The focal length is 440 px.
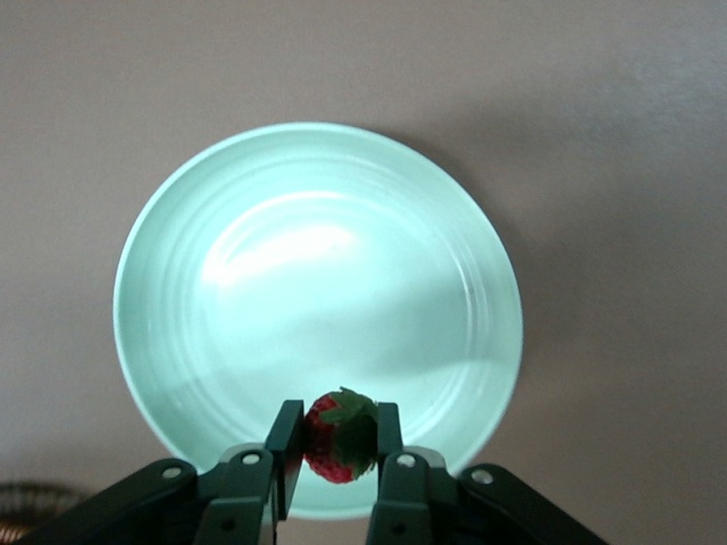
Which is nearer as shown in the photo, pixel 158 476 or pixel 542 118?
pixel 158 476

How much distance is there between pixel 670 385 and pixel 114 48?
1.079 feet

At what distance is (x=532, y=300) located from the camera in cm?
22.3

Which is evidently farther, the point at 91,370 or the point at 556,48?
the point at 91,370

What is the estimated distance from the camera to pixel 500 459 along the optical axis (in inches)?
9.48

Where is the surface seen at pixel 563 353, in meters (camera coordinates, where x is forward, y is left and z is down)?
(0.227, -0.102, 0.039)

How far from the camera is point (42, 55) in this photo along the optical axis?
0.719ft

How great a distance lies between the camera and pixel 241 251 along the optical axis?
0.22 m

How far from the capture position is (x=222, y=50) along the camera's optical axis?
21.2 cm

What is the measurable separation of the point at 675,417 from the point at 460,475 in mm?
181

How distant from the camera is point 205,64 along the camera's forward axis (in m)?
0.21

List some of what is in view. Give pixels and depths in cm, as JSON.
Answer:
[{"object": "strawberry", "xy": [340, 436], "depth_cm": 14.3}]

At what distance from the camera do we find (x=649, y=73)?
199mm

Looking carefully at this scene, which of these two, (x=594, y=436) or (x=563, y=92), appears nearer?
(x=563, y=92)

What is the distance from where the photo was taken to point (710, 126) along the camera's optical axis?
0.20m

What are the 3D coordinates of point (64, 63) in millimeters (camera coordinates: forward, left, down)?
(219, 152, -108)

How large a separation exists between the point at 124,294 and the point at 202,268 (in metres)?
0.04

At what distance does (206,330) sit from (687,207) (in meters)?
0.25
